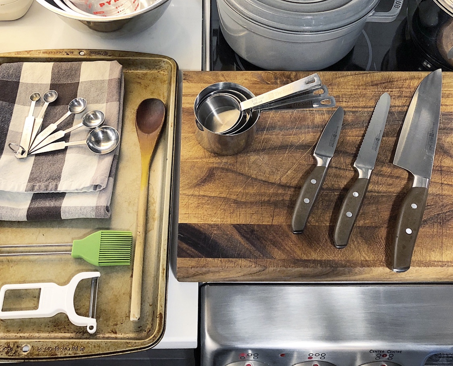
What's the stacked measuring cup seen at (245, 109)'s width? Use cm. 7.1 centimeters
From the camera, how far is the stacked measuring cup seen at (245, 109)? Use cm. 66.0 centimeters
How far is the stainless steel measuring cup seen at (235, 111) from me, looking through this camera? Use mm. 704 millimeters
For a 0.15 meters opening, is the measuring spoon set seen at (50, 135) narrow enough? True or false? true
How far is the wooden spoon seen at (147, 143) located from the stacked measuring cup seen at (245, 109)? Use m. 0.148 meters
